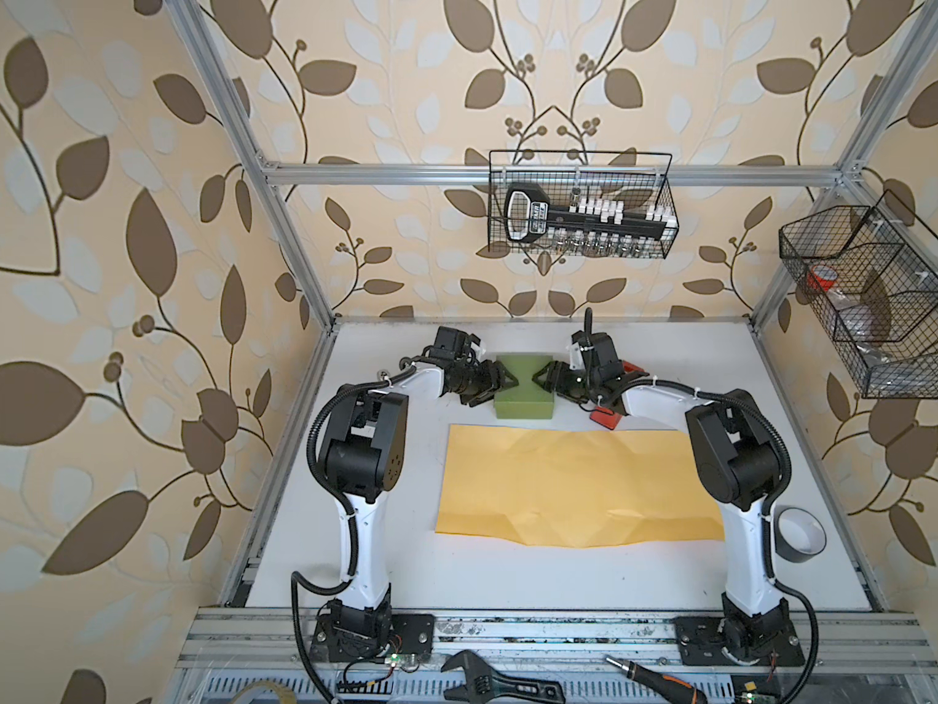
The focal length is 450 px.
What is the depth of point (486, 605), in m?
0.793
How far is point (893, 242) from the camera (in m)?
0.779
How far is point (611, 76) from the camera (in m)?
0.807
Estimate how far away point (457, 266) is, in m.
1.131
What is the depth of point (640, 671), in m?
0.712
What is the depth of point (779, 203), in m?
0.999
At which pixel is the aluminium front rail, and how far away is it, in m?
(571, 650), 0.750 m
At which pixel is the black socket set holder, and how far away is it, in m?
(530, 214), 0.853 m
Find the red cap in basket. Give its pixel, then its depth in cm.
(825, 280), 81.9 cm
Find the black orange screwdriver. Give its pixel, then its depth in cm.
(667, 687), 69.3 cm
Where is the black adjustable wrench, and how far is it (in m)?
(479, 683), 0.707 m
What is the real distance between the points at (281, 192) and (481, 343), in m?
0.547
